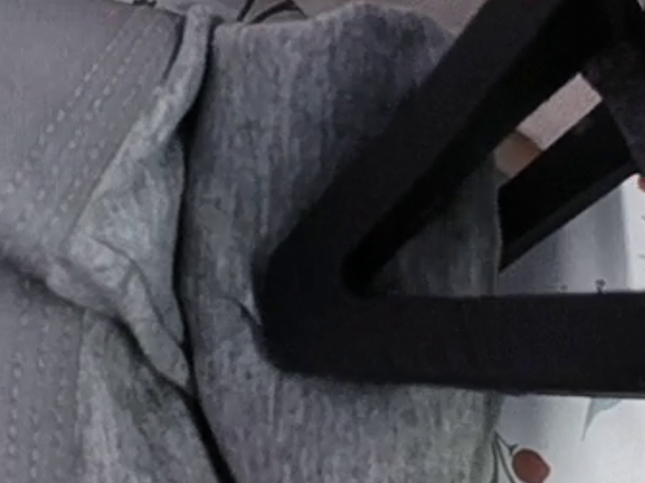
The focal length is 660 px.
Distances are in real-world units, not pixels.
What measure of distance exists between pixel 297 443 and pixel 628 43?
6.3cm

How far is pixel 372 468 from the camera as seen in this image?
0.08 meters

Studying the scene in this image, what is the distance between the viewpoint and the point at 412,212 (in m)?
0.08

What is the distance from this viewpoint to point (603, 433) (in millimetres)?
136

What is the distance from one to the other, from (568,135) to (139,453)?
0.265ft

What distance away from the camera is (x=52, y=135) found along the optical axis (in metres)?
0.08

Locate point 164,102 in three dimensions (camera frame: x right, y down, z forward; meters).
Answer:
(-0.021, -0.019, 0.085)

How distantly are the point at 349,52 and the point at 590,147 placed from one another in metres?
0.04

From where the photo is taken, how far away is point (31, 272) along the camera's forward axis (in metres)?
0.07

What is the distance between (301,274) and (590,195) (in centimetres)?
5.4

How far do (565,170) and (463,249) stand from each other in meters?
0.03

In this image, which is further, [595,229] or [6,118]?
[595,229]

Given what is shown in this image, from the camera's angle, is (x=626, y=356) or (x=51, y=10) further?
(x=51, y=10)

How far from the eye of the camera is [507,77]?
0.226 ft

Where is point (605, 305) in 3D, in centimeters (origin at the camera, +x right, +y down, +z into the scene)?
(2.8, 0.6, 6.0)

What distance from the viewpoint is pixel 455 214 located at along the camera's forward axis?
9.2 centimetres

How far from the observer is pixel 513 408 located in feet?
0.42

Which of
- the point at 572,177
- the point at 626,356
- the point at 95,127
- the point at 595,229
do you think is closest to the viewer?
the point at 626,356

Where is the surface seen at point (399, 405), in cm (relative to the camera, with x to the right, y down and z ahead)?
(1.0, 2.1, 8.0)

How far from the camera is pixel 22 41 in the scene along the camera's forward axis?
8.1 cm

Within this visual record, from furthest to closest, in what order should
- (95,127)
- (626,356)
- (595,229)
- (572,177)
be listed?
(595,229), (572,177), (95,127), (626,356)

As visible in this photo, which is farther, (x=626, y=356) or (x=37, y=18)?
(x=37, y=18)
